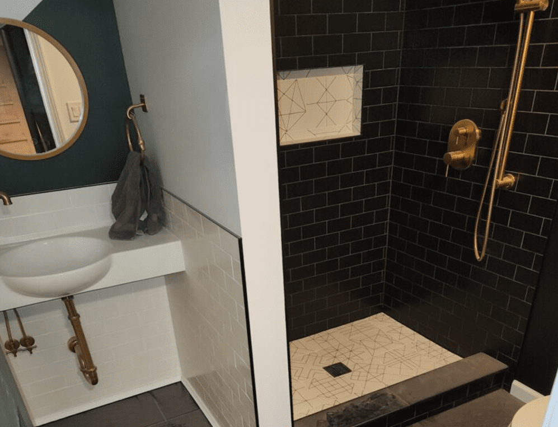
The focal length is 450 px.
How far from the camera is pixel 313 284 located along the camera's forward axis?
289 cm

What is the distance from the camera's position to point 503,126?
2.12 meters

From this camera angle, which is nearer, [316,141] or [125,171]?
[125,171]

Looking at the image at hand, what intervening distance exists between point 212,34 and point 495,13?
1544mm

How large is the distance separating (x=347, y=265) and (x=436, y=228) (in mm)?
622

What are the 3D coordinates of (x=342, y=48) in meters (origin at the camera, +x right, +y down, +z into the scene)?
(0.36, -0.93, 2.54)

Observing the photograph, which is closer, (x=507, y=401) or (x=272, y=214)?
(x=272, y=214)

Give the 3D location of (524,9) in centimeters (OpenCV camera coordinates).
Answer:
(104, -87, 191)

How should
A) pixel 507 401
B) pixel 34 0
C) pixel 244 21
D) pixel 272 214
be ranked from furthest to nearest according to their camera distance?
pixel 507 401 > pixel 34 0 > pixel 272 214 > pixel 244 21

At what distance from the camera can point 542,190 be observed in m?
2.09

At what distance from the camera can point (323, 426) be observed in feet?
6.76

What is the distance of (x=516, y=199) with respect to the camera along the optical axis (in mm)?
2209

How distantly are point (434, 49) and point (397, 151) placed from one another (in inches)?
25.2

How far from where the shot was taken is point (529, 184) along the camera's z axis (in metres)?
2.14

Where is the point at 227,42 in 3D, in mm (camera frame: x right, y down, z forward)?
(-144, -477, 1258)

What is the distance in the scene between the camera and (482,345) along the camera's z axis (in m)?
2.54

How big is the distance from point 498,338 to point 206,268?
1.66 m

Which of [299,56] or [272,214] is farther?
[299,56]

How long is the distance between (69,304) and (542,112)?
7.59 ft

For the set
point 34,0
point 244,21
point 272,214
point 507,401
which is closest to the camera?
point 244,21

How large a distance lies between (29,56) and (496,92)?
2.20m

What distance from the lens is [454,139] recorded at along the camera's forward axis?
2.42 meters

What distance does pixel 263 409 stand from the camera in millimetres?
1760
